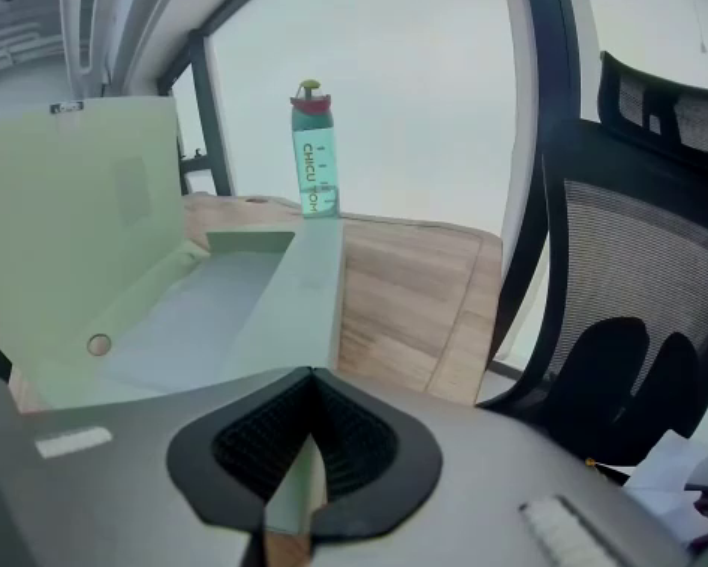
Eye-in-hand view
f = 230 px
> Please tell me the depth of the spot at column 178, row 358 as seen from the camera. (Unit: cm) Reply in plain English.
The estimated depth of the spot at column 178, row 358 from the camera is 15.6 cm.
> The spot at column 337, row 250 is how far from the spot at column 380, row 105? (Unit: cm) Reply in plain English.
The distance separating the spot at column 380, row 105 and the spot at column 337, row 250 is roughly 69.4 cm.
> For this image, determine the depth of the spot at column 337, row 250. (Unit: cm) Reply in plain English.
The distance between the lens and the spot at column 337, row 250 is 23.1 cm.
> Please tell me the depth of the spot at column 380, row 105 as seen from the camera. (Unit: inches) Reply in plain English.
In camera coordinates, the spot at column 380, row 105 has a depth of 24.7 in.
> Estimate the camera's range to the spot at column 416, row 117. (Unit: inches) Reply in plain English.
The depth of the spot at column 416, row 117 is 23.5 in.
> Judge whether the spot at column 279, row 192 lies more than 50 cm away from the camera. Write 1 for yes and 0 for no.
1
